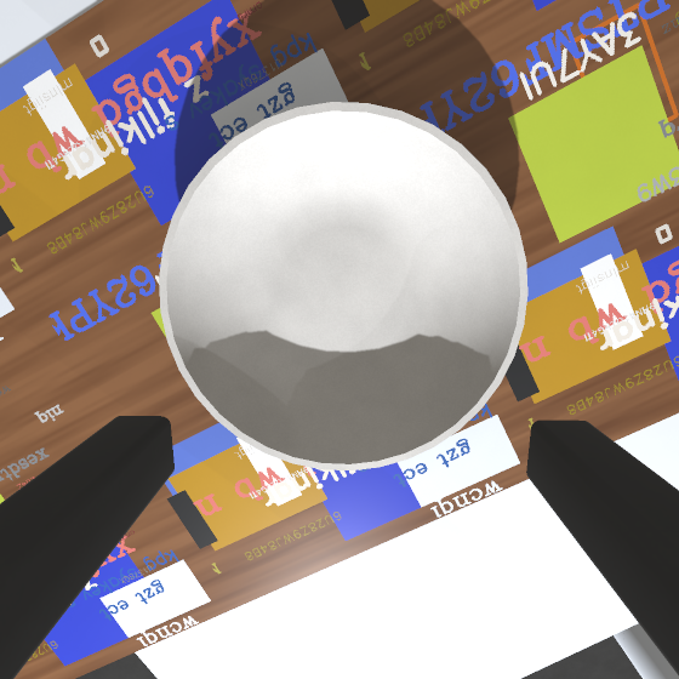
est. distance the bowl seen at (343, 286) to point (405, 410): 6.2 centimetres
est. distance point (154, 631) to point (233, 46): 29.5 centimetres
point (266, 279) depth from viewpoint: 19.5 centimetres
